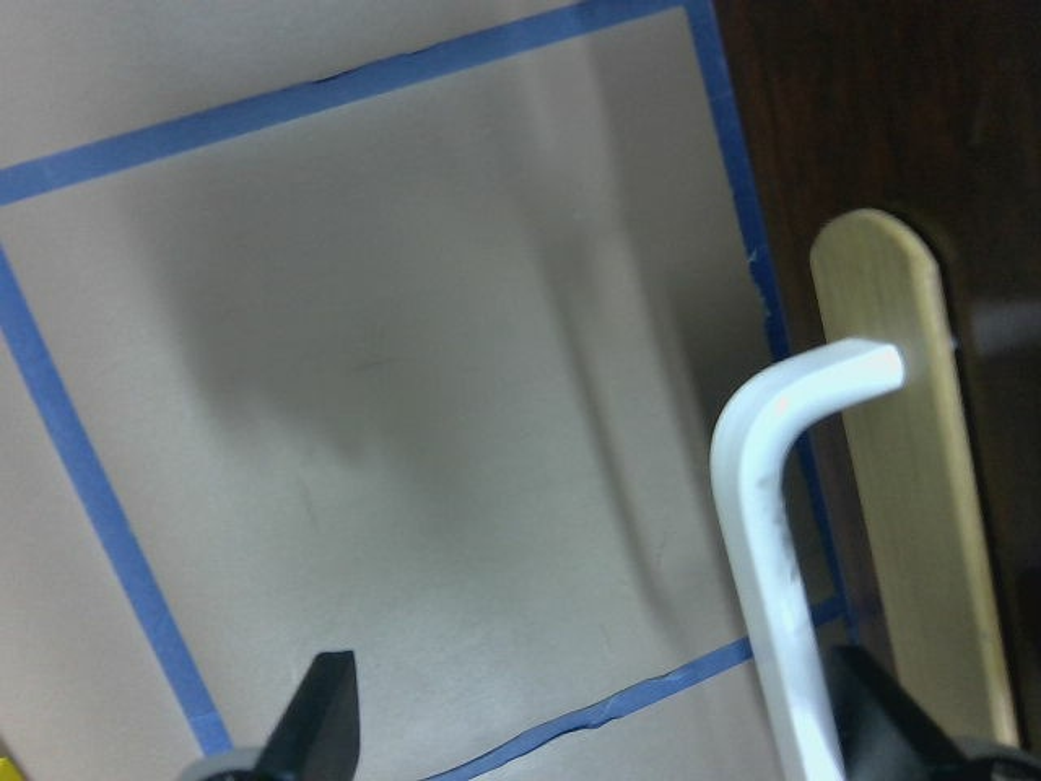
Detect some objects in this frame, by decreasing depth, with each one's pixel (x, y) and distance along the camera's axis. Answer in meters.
white plastic handle: [753, 436], 0.162 m
wooden strip: [874, 279], 0.157 m
dark wooden board: [927, 114], 0.142 m

